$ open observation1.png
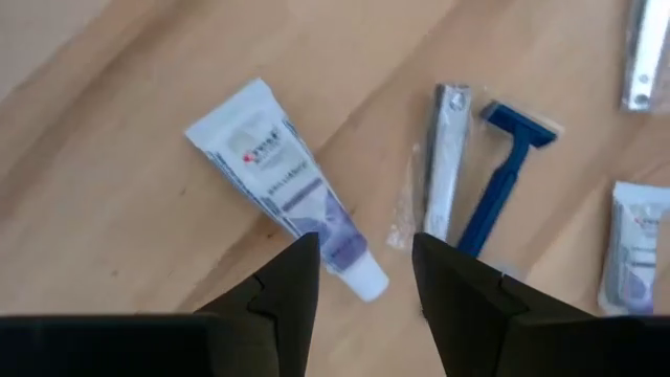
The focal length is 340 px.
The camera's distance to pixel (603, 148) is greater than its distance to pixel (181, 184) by 64 millimetres.
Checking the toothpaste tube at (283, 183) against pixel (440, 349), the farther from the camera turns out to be the toothpaste tube at (283, 183).
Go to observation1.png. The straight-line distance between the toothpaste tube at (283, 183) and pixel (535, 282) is 161 millimetres.
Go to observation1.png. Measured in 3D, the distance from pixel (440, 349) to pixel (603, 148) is 185 millimetres.
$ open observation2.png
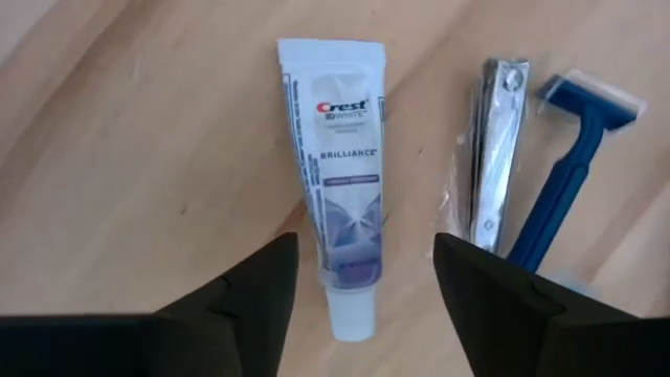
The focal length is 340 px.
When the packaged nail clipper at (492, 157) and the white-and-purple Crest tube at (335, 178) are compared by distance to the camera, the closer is the white-and-purple Crest tube.
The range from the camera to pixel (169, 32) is 103 millimetres.
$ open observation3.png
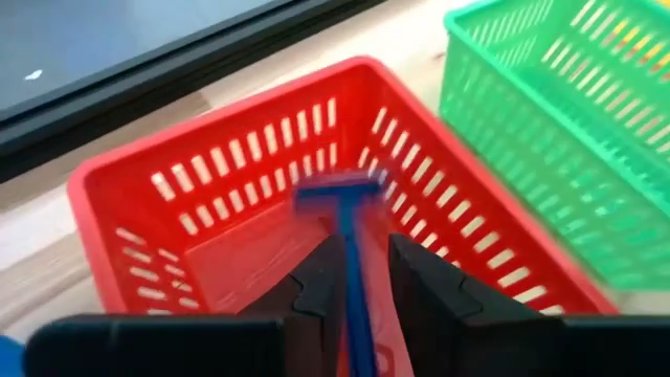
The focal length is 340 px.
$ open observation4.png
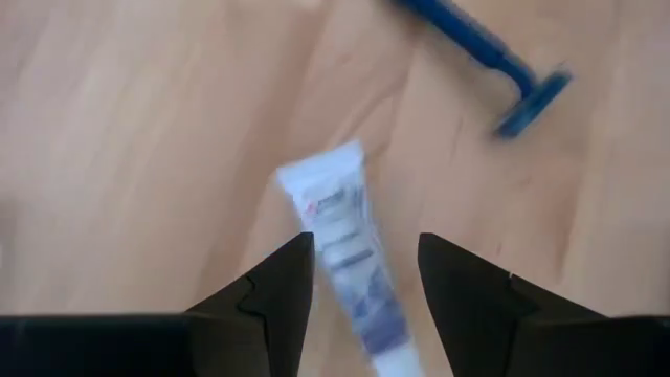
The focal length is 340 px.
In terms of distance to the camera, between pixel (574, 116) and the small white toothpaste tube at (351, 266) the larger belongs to pixel (574, 116).
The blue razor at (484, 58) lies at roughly 145 millimetres from the camera.
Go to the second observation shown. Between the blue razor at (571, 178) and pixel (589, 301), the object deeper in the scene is the blue razor at (571, 178).
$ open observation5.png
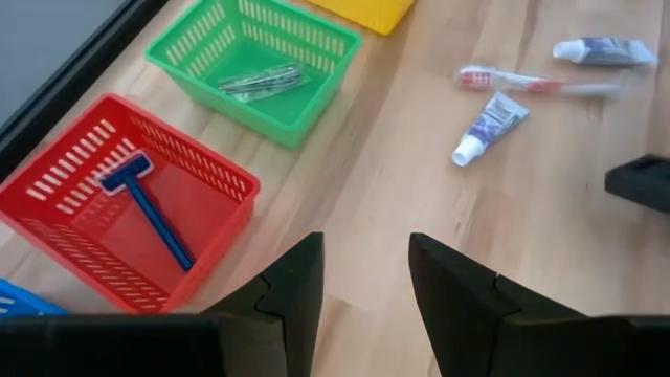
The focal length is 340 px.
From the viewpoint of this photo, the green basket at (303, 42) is 322 millimetres away.
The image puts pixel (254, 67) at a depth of 346 millimetres.
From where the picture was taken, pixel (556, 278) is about 268 millimetres away.
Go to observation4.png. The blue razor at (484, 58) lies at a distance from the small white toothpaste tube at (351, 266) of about 105 millimetres.
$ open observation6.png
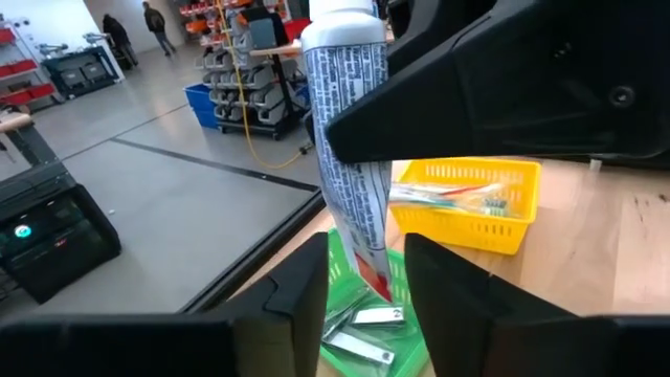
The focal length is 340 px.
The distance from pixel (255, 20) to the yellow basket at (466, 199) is 2593 millimetres.
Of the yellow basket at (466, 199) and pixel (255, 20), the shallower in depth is the yellow basket at (466, 199).
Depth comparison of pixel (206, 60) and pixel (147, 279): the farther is pixel (206, 60).
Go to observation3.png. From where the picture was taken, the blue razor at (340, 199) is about 147 millimetres away.
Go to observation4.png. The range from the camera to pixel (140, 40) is 152 millimetres.
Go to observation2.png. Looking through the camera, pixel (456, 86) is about 130 millimetres away.
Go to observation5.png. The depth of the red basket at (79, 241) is 256 millimetres.
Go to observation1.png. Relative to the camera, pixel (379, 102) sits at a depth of 155 millimetres.
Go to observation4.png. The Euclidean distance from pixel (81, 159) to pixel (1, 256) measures 48 millimetres.
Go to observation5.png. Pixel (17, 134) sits 290 millimetres from the camera.
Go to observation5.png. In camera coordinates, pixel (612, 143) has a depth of 317 millimetres.
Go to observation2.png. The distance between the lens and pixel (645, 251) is 171 millimetres.
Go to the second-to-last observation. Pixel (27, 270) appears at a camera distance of 263 millimetres.
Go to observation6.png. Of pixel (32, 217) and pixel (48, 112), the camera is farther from pixel (48, 112).
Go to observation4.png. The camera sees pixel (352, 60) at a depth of 157 millimetres.
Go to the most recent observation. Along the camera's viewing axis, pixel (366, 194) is 108 millimetres out.
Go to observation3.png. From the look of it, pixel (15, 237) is 141 millimetres from the camera.
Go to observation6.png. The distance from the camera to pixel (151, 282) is 1791 millimetres.
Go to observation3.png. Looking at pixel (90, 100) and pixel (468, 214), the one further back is pixel (90, 100).
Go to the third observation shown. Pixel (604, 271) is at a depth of 148 millimetres.
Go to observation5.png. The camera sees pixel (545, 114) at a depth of 329 millimetres.
